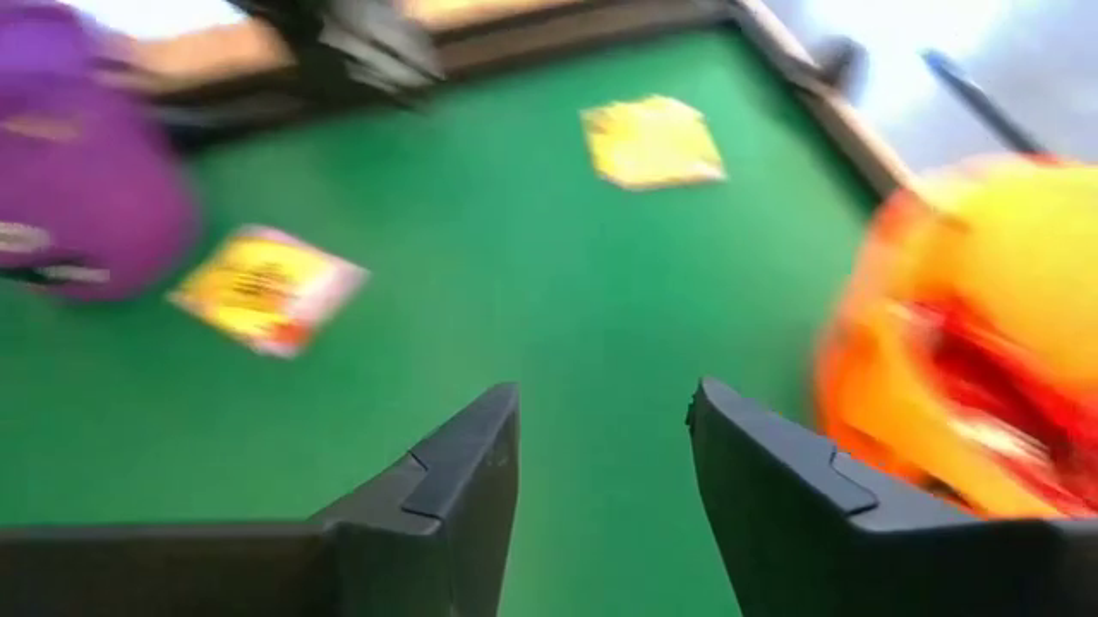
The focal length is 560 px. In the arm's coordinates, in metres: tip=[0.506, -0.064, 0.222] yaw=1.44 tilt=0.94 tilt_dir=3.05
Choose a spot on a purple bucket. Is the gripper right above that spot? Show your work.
Purple bucket: at (96, 213)
Where the gripper would land: (600, 569)
Offset right in the picture ≈ -0.285 m
Offset up in the picture ≈ 0.174 m
Picture right, in the arm's axes = (cos(yaw), sin(yaw)) = (cos(1.44), sin(1.44)) = (0.130, 0.991)
Picture up, in the arm's axes = (-sin(yaw), cos(yaw)) = (-0.991, 0.130)
Move = offset right × picture right + offset up × picture up = -0.285 × (0.130, 0.991) + 0.174 × (-0.991, 0.130) = (-0.209, -0.260) m
New position = tip + move = (0.506, -0.064) + (-0.209, -0.260) = (0.297, -0.324) m
Distance to move = √((-0.209)² + (-0.260)²) = 0.334 m
Lined up (within 0.02 m)? 0.334 ≥ 0.02, so no
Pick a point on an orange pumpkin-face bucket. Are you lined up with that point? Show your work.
Orange pumpkin-face bucket: at (958, 359)
Where the gripper would land: (600, 569)
Offset right in the picture ≈ 0.191 m
Offset up in the picture ≈ 0.093 m
Picture right, in the arm's axes = (cos(yaw), sin(yaw)) = (cos(1.44), sin(1.44)) = (0.130, 0.991)
Picture up, in the arm's axes = (-sin(yaw), cos(yaw)) = (-0.991, 0.130)
Move = offset right × picture right + offset up × picture up = 0.191 × (0.130, 0.991) + 0.093 × (-0.991, 0.130) = (-0.067, 0.201) m
New position = tip + move = (0.506, -0.064) + (-0.067, 0.201) = (0.439, 0.137) m
Distance to move = √((-0.067)² + 0.201²) = 0.212 m
Lined up (within 0.02 m)? 0.212 ≥ 0.02, so no
